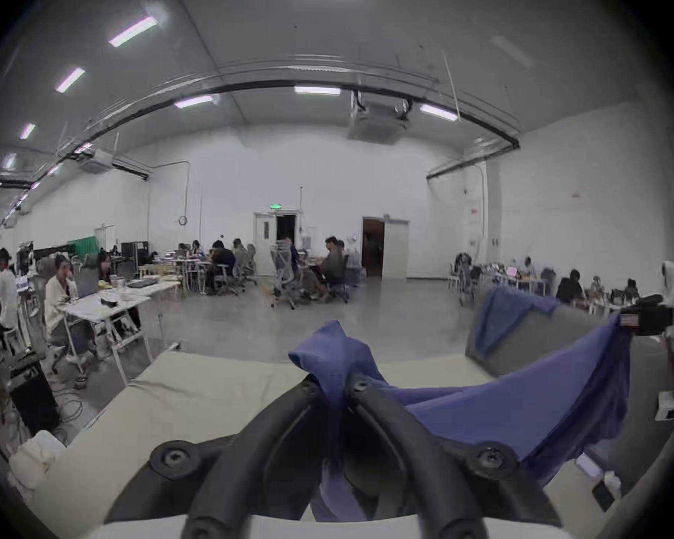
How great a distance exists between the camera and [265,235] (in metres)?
6.61

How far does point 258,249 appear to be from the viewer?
663.3cm

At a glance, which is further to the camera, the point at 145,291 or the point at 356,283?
the point at 356,283

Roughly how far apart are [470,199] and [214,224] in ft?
30.30

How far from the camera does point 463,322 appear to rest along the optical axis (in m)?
3.33

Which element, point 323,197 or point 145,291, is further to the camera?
point 323,197

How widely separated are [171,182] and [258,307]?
6.30 metres

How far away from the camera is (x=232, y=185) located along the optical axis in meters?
6.22

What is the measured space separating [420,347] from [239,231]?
6208 mm

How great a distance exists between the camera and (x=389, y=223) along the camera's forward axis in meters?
7.07

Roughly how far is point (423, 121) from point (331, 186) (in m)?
3.78

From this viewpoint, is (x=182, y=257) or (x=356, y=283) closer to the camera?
(x=182, y=257)

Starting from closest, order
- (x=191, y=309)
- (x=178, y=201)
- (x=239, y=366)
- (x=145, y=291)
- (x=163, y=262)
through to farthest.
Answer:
(x=239, y=366) < (x=145, y=291) < (x=191, y=309) < (x=163, y=262) < (x=178, y=201)

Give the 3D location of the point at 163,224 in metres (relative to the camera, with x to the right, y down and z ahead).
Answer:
(-6.227, -1.680, 5.980)

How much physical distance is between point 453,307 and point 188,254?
6584 millimetres

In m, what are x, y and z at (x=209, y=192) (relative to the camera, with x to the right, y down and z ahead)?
(-4.262, -2.636, 6.117)

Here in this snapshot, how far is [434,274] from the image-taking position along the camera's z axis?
753.9 cm

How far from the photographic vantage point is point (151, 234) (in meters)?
5.94

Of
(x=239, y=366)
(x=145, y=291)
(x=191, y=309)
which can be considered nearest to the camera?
(x=239, y=366)

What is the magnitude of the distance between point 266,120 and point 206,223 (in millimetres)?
4015

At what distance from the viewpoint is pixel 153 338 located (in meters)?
1.96

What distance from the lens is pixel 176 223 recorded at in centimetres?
606.5

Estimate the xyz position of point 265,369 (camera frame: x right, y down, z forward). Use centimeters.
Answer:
(-38.5, 53.8, 102.9)
